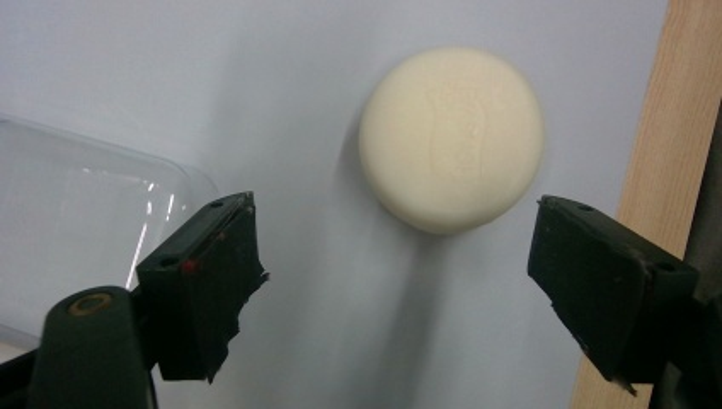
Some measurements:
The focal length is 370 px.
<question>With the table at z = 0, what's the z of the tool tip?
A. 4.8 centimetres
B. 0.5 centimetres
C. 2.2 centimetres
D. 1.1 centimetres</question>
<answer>A</answer>
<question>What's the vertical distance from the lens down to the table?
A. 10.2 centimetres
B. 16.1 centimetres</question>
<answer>B</answer>
